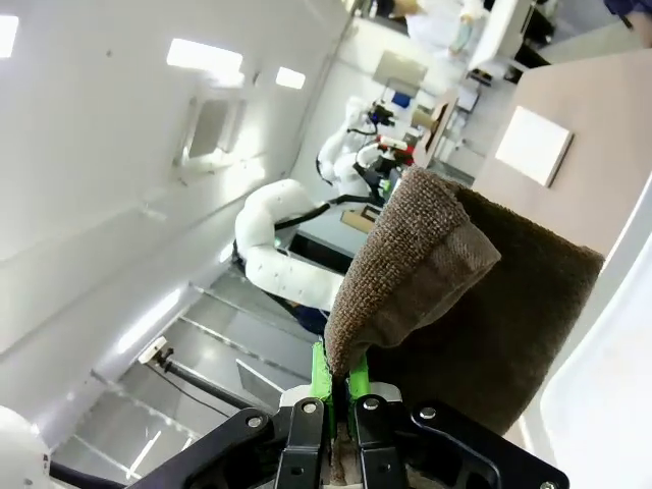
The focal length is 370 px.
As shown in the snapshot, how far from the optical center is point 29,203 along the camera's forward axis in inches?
57.07

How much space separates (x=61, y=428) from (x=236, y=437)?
3.125 metres

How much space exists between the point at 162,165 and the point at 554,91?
8.567 ft

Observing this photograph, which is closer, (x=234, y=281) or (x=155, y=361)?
(x=155, y=361)

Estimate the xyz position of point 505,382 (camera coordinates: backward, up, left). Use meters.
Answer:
(-0.139, -0.055, -0.076)

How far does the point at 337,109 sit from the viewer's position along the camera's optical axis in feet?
18.148

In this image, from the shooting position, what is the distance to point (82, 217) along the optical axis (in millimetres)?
1916

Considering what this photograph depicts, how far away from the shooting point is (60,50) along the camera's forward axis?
1223 mm

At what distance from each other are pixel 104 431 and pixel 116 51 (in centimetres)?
268.8

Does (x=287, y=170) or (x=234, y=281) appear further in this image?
(x=287, y=170)

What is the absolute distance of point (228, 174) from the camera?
3775 millimetres

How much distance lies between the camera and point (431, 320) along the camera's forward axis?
12.2 cm

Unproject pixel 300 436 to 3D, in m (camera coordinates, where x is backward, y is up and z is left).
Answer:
(-0.090, -0.048, 0.007)

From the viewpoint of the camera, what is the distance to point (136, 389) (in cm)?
275.5

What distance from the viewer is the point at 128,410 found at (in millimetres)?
2594

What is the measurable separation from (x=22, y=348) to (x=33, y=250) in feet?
2.113

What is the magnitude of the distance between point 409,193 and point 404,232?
0.044ft

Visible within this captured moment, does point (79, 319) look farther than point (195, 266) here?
No

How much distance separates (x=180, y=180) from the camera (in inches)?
114.50

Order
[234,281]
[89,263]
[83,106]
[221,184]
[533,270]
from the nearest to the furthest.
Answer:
[533,270], [83,106], [89,263], [221,184], [234,281]

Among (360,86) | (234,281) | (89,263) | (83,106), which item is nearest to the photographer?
(83,106)

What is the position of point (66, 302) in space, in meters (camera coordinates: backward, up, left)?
(-1.999, -0.320, 1.676)

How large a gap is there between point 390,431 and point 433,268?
0.051 m
